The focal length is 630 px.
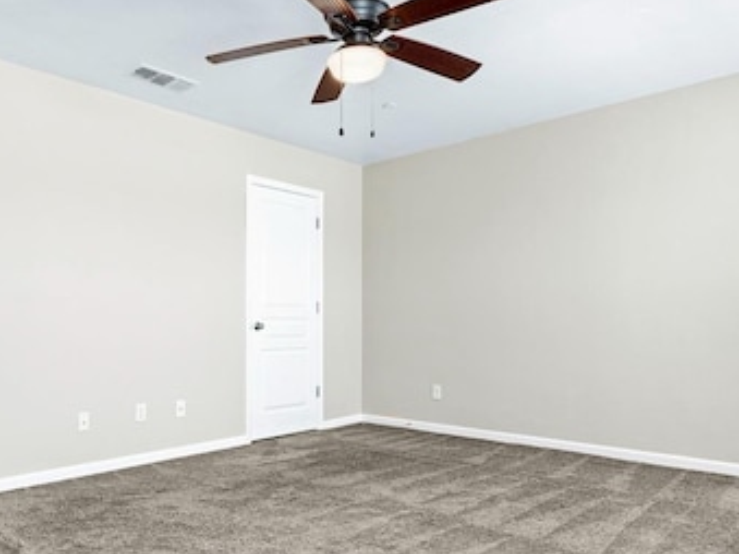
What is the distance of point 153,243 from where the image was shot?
14.5 feet

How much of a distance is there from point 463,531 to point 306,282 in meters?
3.16

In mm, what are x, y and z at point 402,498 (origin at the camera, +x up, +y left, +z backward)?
(-1276, -172, -3574)

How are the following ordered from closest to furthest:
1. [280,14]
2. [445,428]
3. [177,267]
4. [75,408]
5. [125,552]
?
[125,552], [280,14], [75,408], [177,267], [445,428]

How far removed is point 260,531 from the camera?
2903 millimetres

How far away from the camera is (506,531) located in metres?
3.06

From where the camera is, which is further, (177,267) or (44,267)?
(177,267)

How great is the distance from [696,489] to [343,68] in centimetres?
321

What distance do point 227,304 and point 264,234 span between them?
0.76m

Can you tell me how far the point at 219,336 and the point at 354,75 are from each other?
265 cm

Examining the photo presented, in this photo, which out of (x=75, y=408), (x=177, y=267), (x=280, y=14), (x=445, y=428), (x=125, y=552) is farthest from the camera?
(x=445, y=428)

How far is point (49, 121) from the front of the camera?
3.87m

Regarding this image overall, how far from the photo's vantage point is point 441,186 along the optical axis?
19.2 feet

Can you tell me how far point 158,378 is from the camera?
14.4ft

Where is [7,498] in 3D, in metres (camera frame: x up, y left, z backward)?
(-1.26, 2.06, -3.27)

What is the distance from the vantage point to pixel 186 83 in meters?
4.13

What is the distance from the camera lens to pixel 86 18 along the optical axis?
3239 mm

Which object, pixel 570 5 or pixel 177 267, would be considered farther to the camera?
pixel 177 267

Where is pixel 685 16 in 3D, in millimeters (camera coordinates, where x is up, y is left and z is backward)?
(1326, -1596, -3609)

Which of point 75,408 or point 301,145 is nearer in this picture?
point 75,408

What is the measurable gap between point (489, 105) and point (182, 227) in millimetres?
2418

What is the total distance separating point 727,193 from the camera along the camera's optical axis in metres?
4.48

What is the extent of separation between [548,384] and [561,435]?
0.40m
